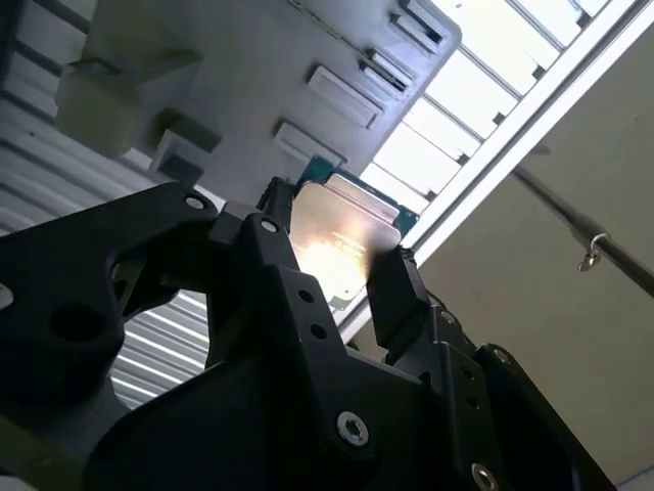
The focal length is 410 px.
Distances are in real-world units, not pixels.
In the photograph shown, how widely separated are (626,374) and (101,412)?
205.8cm

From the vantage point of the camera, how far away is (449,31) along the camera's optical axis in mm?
255

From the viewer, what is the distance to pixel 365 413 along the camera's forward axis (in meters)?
0.066

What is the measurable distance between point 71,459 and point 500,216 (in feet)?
4.391

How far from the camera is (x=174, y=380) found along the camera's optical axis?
46.4 cm

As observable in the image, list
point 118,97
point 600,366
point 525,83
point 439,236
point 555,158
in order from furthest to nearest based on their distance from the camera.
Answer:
1. point 600,366
2. point 555,158
3. point 439,236
4. point 525,83
5. point 118,97

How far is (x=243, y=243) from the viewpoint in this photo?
0.103 metres

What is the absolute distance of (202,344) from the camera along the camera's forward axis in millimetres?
436

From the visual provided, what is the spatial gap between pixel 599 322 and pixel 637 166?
59.2cm

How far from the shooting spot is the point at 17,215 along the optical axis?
1.157 ft

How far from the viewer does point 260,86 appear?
0.964 feet

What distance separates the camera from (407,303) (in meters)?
0.130

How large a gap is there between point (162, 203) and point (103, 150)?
10.3 centimetres

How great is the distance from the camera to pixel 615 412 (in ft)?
5.745

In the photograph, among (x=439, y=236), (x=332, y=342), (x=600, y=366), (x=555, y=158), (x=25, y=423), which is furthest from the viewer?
(x=600, y=366)

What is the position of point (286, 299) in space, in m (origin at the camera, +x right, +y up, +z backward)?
(-0.008, -0.011, -0.081)

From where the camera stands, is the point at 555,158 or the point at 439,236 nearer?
the point at 439,236

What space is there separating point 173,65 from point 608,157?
4.327 feet

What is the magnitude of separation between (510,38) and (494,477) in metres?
0.304

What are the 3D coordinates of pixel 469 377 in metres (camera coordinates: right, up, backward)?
(0.032, -0.030, -0.089)

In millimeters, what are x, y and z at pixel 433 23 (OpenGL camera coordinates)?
(68, 139, -252)

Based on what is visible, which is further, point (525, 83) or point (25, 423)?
point (525, 83)

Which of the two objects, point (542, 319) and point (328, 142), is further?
point (542, 319)
